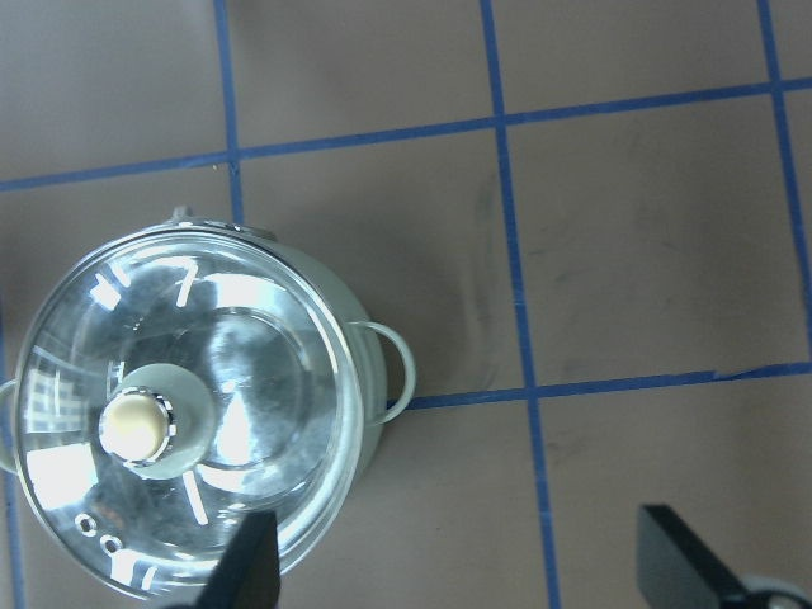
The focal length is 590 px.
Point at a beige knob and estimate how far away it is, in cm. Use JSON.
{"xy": [133, 425], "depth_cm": 31.8}
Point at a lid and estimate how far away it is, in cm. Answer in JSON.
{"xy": [190, 400], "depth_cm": 34.9}
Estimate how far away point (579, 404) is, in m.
0.498
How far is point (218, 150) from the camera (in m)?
0.529
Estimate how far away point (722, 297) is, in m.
0.492
